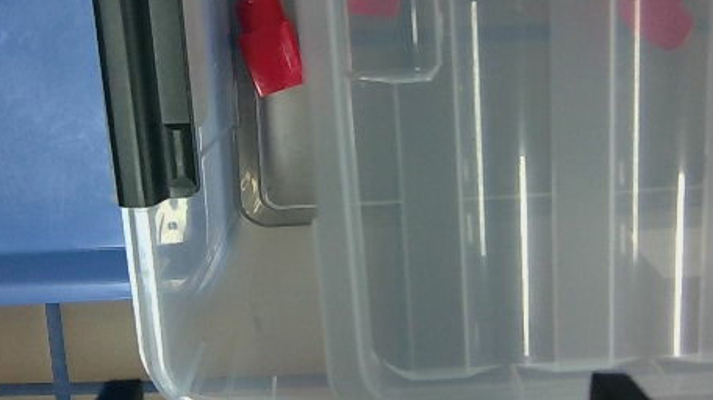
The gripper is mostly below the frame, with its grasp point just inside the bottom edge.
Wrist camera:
> How far must the end effector move forward until its tips are level with the red block at (268, 41)?
25.6 cm
> What's the left-right separation from the fingertips to the red block at (268, 41)?
left by 3.6 cm
